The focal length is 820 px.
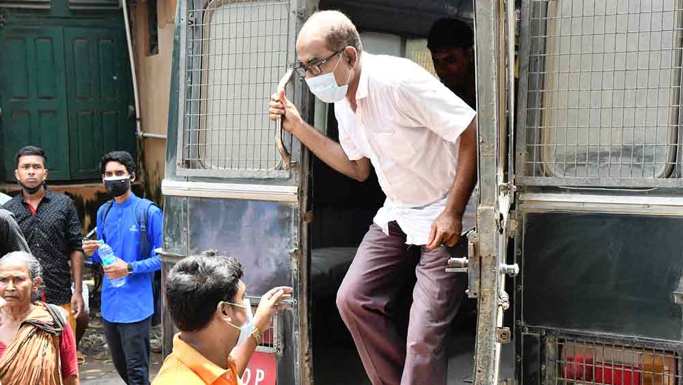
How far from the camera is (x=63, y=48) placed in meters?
8.93

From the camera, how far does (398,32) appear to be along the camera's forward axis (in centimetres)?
490

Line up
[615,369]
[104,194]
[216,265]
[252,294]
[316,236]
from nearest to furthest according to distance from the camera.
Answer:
[216,265]
[615,369]
[252,294]
[316,236]
[104,194]

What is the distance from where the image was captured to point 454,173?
10.5ft

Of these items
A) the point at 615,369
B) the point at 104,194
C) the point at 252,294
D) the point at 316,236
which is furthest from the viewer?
the point at 104,194

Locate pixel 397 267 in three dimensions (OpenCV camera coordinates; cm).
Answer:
(24, 32, 354)

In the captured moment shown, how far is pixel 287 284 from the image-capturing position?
11.2ft

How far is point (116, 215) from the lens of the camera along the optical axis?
4.91 metres

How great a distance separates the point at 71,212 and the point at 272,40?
99.4 inches

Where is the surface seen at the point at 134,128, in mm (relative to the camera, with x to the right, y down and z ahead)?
(-2353, -729, 9305)

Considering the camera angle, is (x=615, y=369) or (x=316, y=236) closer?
(x=615, y=369)

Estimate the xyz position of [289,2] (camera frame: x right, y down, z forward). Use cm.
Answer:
(-21, -79, 340)

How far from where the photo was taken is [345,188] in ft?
15.5

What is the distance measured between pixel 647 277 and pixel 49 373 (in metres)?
2.43

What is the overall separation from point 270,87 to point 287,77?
167 millimetres

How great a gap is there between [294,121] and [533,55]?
3.16ft

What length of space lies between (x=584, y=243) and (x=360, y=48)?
3.71ft

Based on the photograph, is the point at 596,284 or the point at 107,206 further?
the point at 107,206

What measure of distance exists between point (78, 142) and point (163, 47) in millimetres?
1513

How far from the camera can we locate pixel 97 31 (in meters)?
9.07

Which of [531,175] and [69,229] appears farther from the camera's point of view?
[69,229]

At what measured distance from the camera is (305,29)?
3145 millimetres

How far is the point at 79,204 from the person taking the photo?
8961 mm
